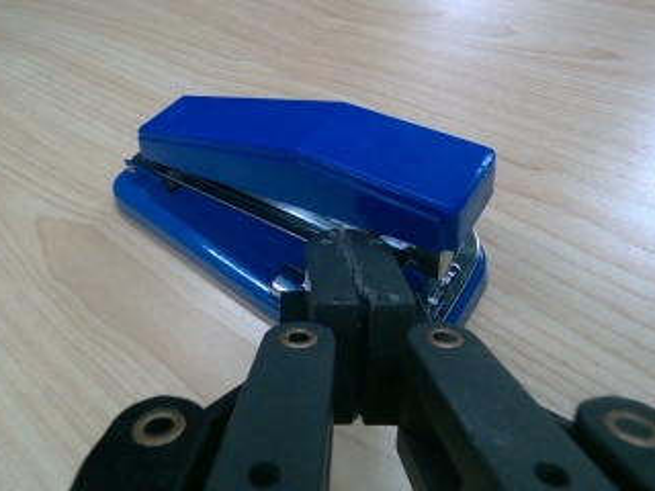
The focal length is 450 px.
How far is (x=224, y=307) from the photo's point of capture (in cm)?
14.2

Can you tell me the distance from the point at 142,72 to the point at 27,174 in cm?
8.4

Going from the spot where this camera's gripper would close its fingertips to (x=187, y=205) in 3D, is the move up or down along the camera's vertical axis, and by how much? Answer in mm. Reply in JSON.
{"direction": "up", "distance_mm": 21}

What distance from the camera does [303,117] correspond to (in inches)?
4.17

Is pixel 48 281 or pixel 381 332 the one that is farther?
pixel 48 281

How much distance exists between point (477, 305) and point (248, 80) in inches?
6.21

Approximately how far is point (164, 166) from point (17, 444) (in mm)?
97

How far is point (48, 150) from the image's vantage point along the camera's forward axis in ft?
0.651

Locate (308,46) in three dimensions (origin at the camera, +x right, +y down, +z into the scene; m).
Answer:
(-0.011, -0.108, 0.241)

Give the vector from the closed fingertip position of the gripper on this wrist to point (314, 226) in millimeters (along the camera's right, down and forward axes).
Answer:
(-7, -12, 6)

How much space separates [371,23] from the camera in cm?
25.1

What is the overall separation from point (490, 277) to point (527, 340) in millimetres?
23

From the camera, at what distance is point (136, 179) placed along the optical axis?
0.551 feet

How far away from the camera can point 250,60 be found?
0.769ft

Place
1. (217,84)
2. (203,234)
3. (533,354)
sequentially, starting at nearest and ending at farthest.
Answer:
(533,354) → (203,234) → (217,84)

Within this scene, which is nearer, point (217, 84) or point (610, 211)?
point (610, 211)

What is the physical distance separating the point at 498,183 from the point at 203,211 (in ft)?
0.357

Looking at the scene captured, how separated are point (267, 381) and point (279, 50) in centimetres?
21.9

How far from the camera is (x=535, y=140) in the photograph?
7.20 inches

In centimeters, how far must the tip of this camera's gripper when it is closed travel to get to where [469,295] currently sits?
3.8

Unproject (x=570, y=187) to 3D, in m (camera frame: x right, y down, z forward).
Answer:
(0.089, -0.021, 0.166)

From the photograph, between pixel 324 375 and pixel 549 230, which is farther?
pixel 549 230

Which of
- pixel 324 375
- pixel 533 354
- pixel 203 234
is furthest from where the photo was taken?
pixel 203 234

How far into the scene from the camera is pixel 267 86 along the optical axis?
0.218 m

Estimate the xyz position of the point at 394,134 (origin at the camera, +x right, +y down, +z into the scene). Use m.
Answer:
(0.014, -0.023, 0.094)

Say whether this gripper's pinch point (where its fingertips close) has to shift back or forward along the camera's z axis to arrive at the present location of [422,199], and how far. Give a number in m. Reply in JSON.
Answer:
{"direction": "back", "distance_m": 0.031}

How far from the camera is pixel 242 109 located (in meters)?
0.128
